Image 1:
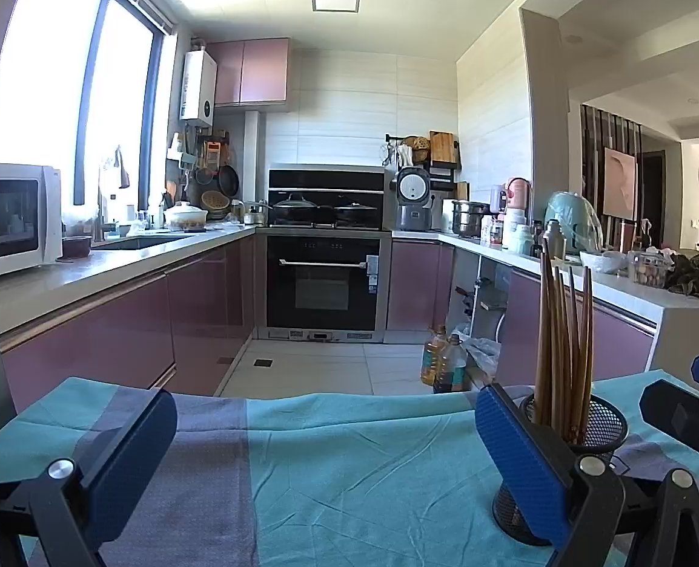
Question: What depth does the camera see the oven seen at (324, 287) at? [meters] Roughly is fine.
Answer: Somewhere near 2.5 metres.

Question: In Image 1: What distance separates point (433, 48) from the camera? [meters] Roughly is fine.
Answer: The camera is 2.5 metres from point (433, 48).

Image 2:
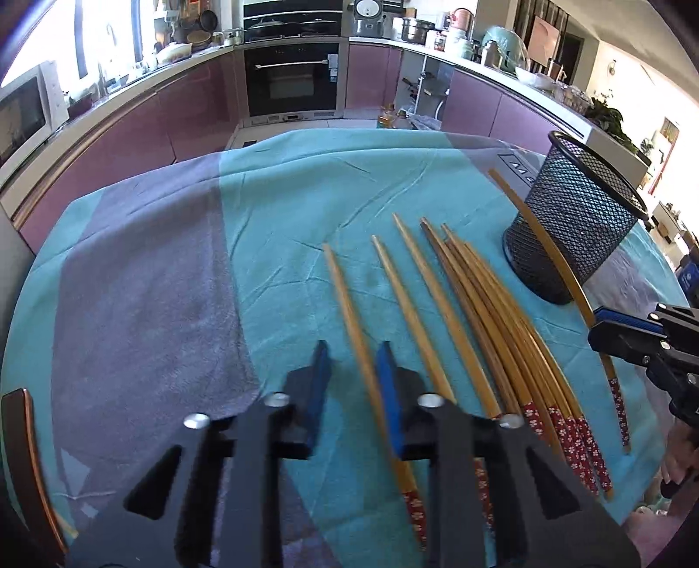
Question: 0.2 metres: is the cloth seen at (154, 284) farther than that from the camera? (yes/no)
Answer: no

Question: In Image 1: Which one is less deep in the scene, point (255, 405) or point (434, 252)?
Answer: The nearer one is point (255, 405).

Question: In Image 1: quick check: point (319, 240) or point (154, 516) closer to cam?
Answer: Going with point (154, 516).

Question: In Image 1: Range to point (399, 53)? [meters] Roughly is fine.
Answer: 2.7 metres or so.

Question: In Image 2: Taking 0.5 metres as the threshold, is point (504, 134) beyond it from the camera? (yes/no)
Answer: yes

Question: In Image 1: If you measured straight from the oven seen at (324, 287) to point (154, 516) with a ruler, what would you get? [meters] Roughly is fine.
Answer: approx 2.3 metres

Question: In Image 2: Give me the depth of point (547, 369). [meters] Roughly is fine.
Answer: The depth is 0.1 metres.

